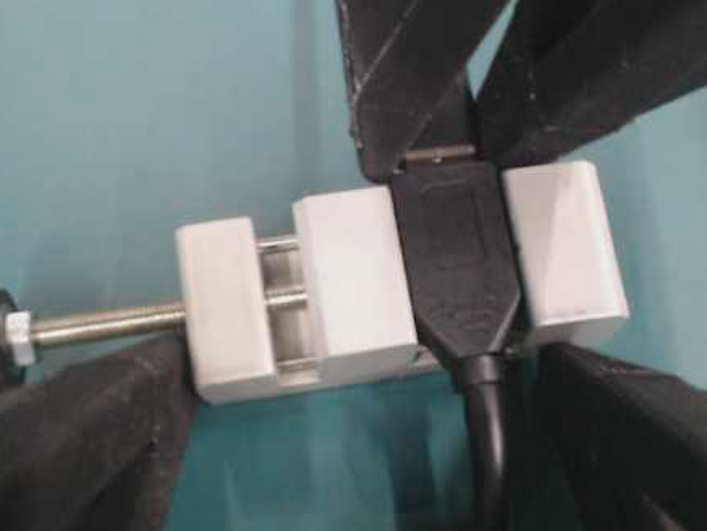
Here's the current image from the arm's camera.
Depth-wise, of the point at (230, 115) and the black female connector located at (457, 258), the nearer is the black female connector located at (457, 258).
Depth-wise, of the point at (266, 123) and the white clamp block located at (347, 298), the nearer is the white clamp block located at (347, 298).
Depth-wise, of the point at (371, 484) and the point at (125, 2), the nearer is the point at (371, 484).
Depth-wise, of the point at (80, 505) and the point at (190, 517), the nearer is the point at (80, 505).
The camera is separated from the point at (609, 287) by 156 mm.
